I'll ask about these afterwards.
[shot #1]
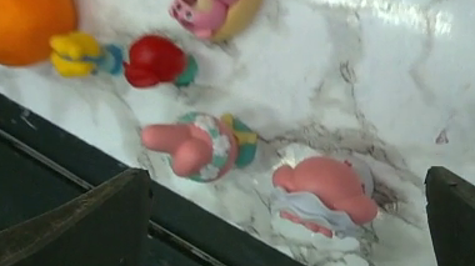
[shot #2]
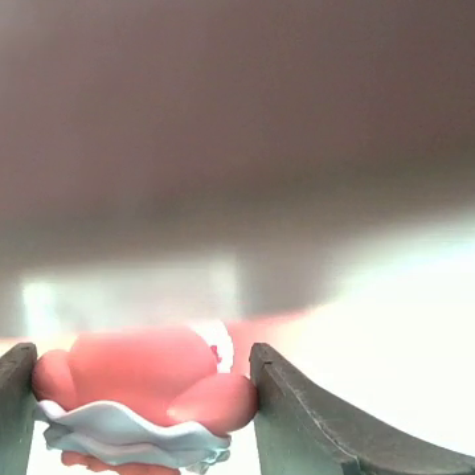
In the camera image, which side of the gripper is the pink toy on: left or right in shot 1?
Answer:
right
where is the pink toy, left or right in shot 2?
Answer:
left
